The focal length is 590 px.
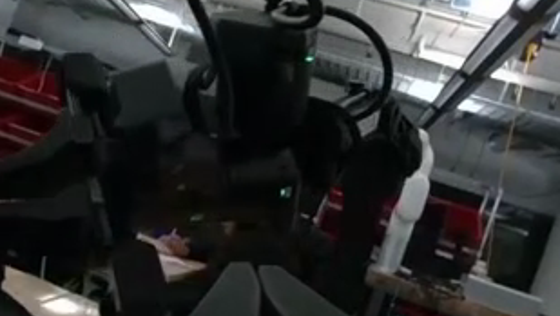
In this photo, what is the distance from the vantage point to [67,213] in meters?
0.32

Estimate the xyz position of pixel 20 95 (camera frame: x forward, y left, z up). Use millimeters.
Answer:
(4920, 2267, 552)

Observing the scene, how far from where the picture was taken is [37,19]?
5024 mm

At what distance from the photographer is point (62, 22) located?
504.1cm

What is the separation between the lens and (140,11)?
5049 millimetres

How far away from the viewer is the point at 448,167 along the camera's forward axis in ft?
16.44

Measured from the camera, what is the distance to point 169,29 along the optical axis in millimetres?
5115

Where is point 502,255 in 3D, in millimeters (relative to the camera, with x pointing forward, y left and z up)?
(4946, -1773, -791)

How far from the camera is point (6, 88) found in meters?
4.91

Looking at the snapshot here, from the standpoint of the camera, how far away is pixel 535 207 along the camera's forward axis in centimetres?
499.9

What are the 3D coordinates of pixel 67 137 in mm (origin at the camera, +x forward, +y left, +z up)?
(326, 122, 12)

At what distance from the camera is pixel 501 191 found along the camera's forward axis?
16.356ft
